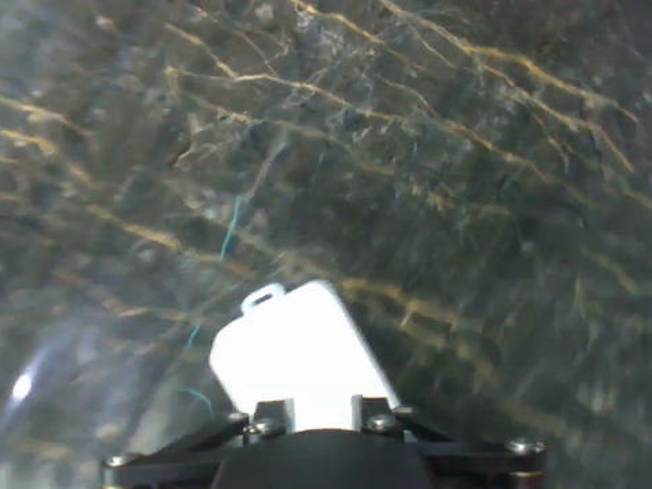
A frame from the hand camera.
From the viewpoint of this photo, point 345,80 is 0.321 m away.
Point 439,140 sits 0.330 m from the camera.
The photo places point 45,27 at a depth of 0.312 m.
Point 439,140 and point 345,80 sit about 0.060 m from each other.
